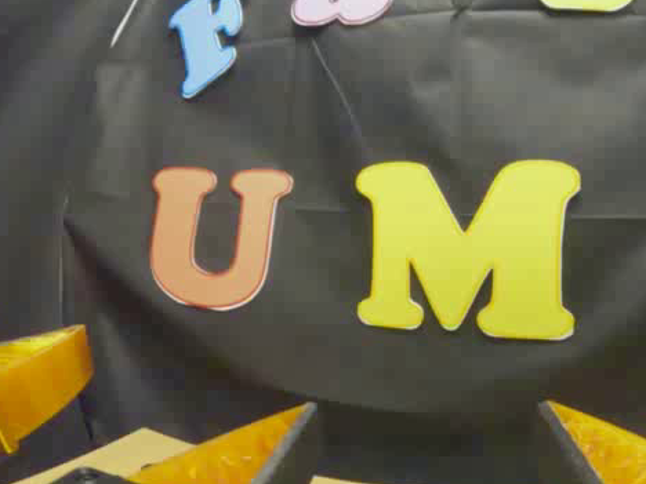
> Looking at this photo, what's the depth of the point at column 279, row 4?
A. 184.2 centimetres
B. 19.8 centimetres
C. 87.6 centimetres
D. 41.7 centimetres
C
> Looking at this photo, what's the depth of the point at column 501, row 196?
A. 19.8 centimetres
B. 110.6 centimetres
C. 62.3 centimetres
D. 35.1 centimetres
C
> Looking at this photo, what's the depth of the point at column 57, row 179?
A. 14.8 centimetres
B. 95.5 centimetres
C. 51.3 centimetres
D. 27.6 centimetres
B
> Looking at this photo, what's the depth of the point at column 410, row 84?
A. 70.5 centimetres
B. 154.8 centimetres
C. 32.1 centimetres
A
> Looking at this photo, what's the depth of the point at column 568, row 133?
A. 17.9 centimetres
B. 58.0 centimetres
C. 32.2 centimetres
B
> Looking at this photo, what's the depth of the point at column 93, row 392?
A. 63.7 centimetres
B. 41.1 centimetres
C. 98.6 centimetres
C
